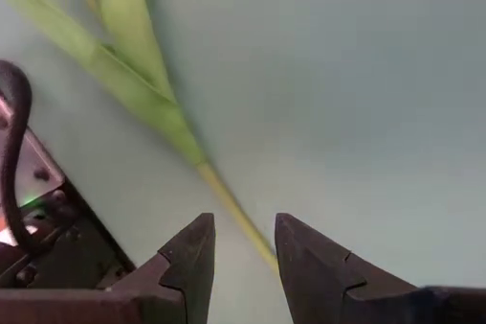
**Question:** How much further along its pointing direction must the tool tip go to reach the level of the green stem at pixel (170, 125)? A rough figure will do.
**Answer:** approx. 4 cm

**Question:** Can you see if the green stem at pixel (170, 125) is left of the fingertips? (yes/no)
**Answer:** yes

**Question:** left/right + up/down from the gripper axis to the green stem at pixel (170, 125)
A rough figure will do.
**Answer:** left: 3 cm, up: 3 cm

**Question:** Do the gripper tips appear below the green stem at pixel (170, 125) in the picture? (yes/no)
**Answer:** yes

